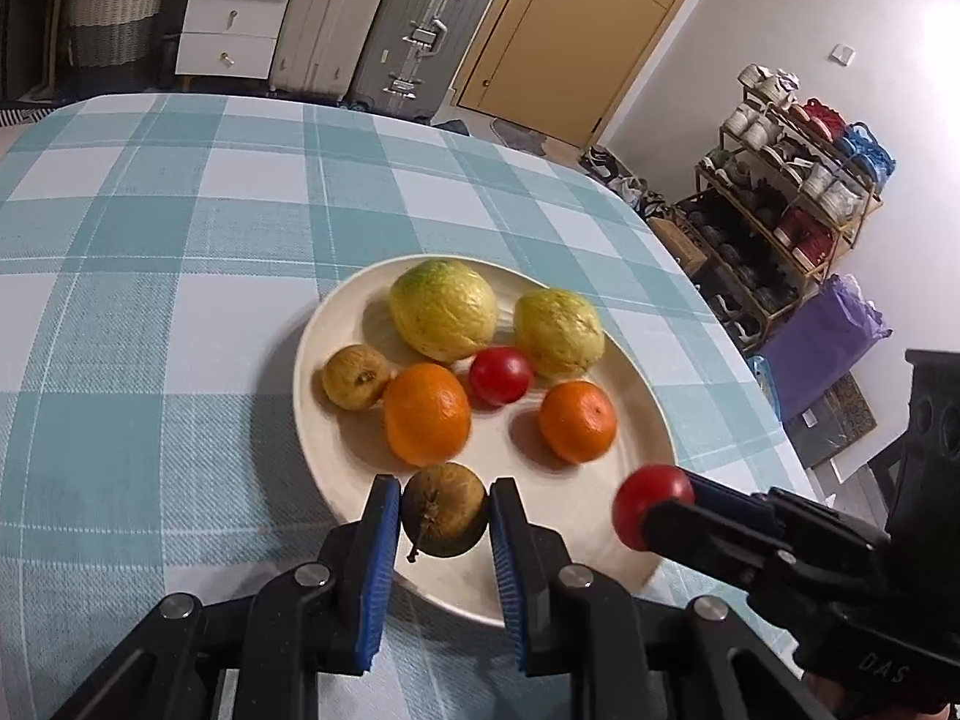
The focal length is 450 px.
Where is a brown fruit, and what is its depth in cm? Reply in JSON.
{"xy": [444, 519], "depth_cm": 11.5}
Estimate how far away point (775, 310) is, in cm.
145.9
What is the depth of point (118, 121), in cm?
29.7
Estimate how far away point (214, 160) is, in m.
0.307
